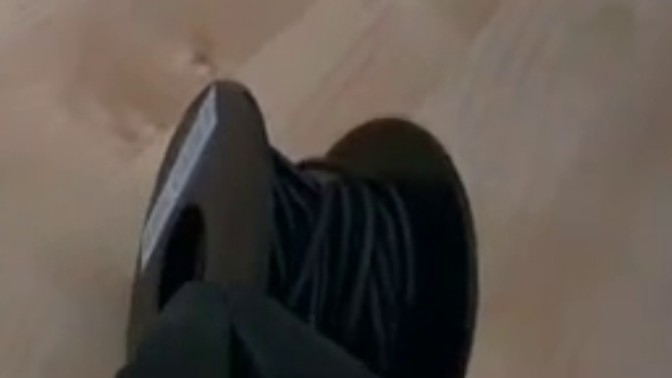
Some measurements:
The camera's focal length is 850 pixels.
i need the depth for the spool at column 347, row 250 I'd estimate 14.9 cm.
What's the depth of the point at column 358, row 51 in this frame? It's 25.7 cm away.
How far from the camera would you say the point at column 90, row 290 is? 17.3 cm, roughly.
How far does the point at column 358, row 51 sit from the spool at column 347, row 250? Straight line: 12.0 cm.
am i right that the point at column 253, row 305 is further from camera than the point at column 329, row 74 No.
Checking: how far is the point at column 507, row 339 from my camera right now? Approximately 22.0 cm.
